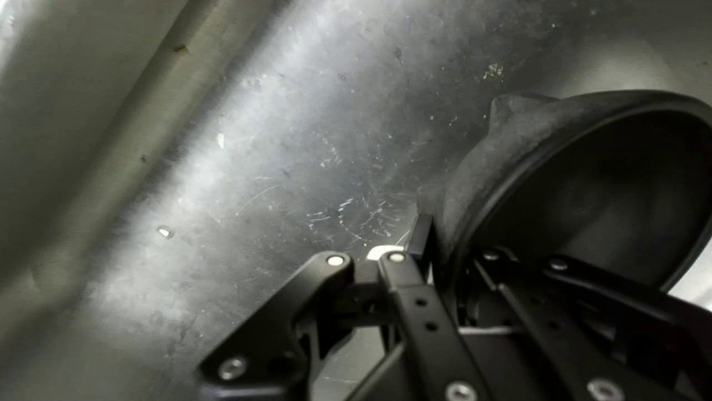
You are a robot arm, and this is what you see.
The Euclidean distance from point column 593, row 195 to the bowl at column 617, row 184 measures 10 millimetres.
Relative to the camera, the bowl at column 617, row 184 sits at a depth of 176 millimetres.
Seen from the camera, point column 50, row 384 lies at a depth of 233 millimetres.
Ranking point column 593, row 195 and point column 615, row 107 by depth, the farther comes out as point column 593, row 195.
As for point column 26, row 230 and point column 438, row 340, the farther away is point column 26, row 230.
